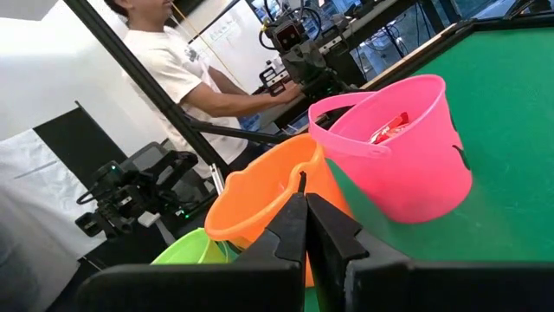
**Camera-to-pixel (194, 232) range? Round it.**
It's roughly 15 inches from the lens.

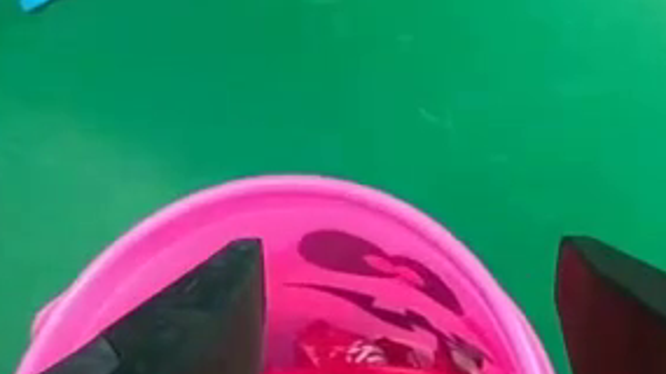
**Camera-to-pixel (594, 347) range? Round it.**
It's roughly 4 inches from the lens.

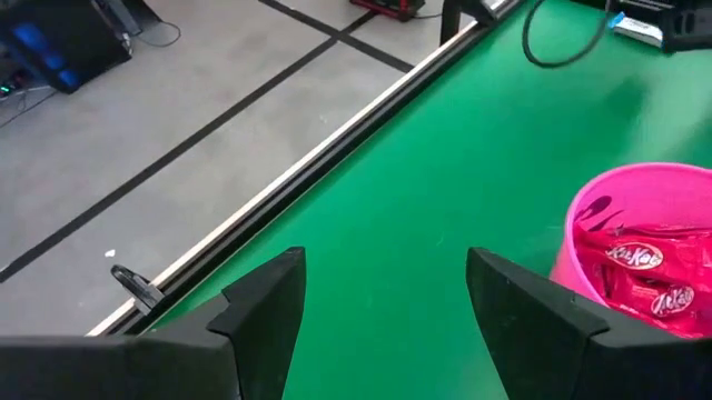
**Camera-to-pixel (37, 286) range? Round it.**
It's roughly 58 inches from the lens.

